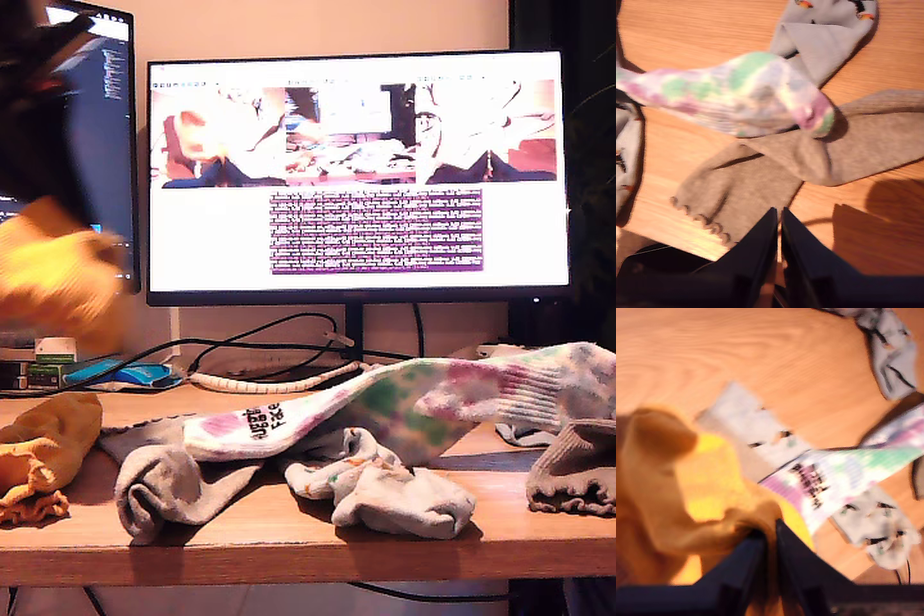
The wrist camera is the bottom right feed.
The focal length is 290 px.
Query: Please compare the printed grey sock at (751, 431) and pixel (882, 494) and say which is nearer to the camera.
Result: The printed grey sock at (751, 431)
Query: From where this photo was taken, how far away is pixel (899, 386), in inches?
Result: 15.6 in
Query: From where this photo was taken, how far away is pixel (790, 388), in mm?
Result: 341 mm
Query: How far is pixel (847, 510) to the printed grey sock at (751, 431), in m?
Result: 0.137 m
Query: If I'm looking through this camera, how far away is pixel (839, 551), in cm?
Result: 32.1 cm
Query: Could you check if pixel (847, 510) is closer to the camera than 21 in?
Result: Yes
